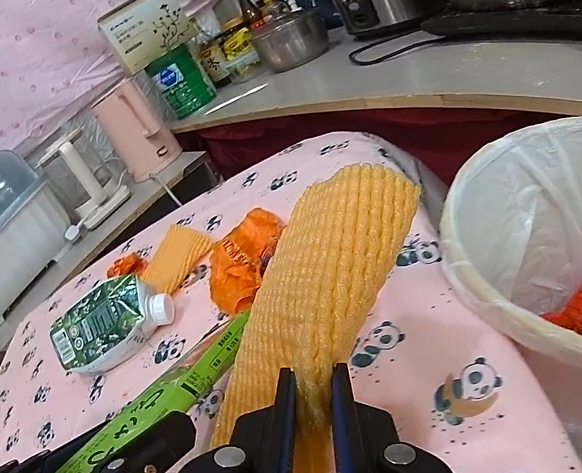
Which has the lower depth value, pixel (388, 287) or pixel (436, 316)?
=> Pixel (436, 316).
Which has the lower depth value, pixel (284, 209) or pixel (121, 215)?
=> Pixel (284, 209).
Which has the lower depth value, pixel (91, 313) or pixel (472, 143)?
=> Pixel (91, 313).
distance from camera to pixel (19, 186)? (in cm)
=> Approx. 76.4 cm.
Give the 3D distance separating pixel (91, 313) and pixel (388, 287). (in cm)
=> Approx. 27.2 cm.
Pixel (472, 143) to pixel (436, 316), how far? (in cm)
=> Approx. 32.3 cm.
